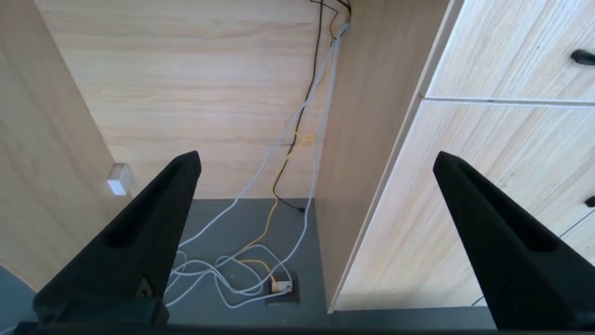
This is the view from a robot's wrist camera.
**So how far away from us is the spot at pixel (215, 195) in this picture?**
125 centimetres.

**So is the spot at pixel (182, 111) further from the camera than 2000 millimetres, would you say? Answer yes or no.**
No.

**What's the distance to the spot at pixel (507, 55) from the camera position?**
34 centimetres.

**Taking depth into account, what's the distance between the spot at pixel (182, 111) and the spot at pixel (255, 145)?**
25 centimetres.

